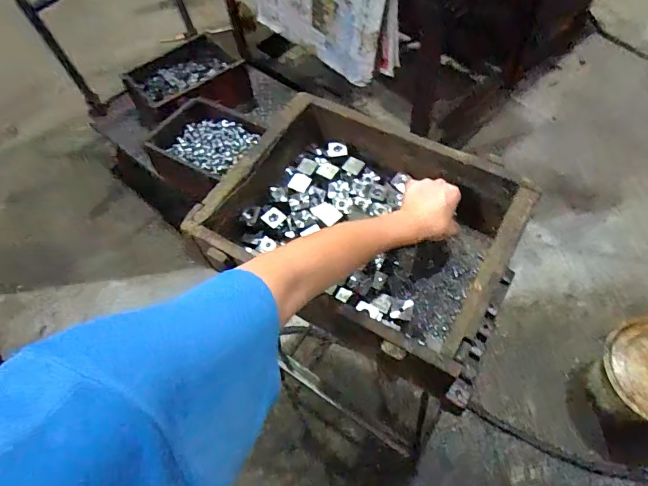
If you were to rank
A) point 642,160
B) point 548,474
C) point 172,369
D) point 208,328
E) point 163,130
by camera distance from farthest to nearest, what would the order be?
point 642,160, point 163,130, point 548,474, point 208,328, point 172,369

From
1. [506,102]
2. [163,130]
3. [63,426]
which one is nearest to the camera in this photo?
[63,426]

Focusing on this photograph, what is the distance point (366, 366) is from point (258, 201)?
79.8cm

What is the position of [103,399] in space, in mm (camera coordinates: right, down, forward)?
(-104, 74, 209)

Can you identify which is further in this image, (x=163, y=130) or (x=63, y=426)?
(x=163, y=130)

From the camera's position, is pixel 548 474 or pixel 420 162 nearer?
pixel 420 162

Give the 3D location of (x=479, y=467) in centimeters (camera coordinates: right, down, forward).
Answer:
(39.0, 56.3, 105.9)

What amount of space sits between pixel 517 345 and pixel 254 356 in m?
1.194

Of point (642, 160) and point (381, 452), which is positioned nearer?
point (381, 452)

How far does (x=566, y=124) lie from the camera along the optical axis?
1858 millimetres

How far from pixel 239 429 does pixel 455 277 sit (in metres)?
0.415

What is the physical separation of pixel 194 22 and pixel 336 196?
2.286m

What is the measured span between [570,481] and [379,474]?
1.676 ft

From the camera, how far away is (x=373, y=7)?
1224 mm

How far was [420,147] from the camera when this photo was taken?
617 millimetres

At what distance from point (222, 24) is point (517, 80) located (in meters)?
1.511

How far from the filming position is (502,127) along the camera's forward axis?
1.780 metres

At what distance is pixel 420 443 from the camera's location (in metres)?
1.118

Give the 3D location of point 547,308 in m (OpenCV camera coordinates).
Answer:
(0.717, 0.210, 1.344)

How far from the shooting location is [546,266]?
1.383m

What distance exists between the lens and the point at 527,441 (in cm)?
116.3

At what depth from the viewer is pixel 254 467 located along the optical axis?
117.2 centimetres

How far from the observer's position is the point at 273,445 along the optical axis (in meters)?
1.189
